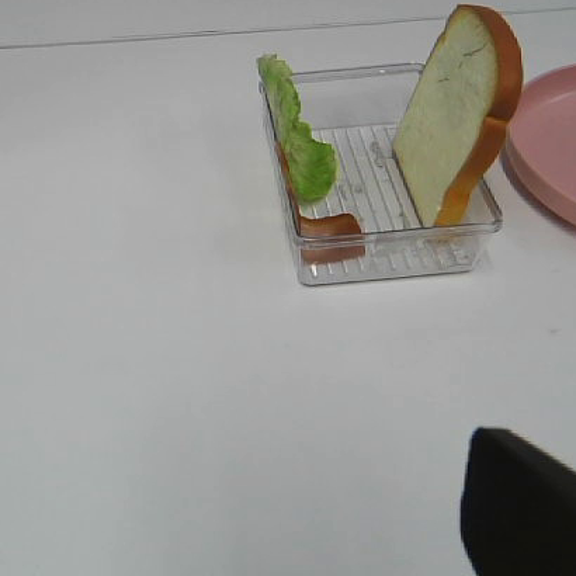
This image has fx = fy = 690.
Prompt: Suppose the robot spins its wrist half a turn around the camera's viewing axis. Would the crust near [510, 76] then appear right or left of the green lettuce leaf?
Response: left

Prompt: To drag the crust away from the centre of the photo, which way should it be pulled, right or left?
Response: right

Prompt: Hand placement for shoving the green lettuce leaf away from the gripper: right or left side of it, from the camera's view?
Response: left

